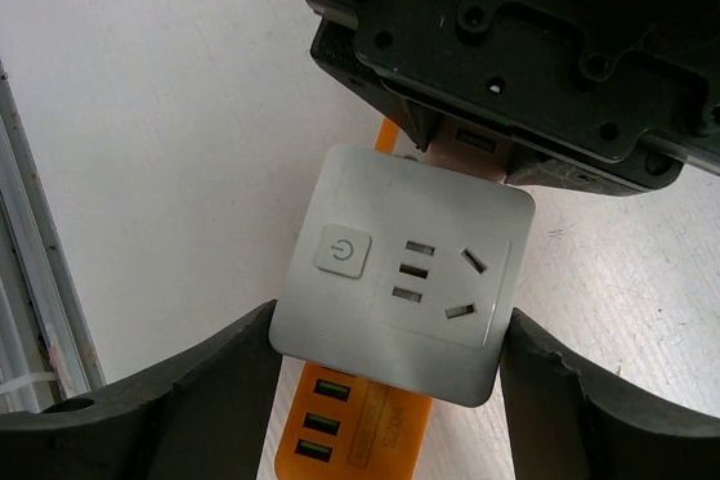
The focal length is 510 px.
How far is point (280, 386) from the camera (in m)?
0.211
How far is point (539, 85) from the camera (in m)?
0.084
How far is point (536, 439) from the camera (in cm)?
10.3
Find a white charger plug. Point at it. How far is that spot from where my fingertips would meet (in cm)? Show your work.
Where the fingertips would meet: pixel (391, 318), depth ~ 14.9 cm
White charger plug: pixel (405, 268), depth ~ 13.0 cm
Ahead = object depth - fingertip depth = 13.0 - 14.9 = -1.9 cm
Right of the fingertips ~ 0.4 cm
Down from the fingertips ~ -1.5 cm
Straight-line distance = sqrt(ahead**2 + right**2 + down**2) = sqrt((-1.9)**2 + 0.4**2 + (-1.5)**2) = 2.5 cm
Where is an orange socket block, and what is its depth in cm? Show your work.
Pixel: (353, 434)
Edges: (287, 423), (417, 460)
Size in pixels = sqrt((417 - 287)**2 + (460 - 423)**2) = 135 px
Actual size ~ 4.3 cm
Depth = focal length * actual size / size in pixels = 510 * 4.3 / 135 = 16.2 cm
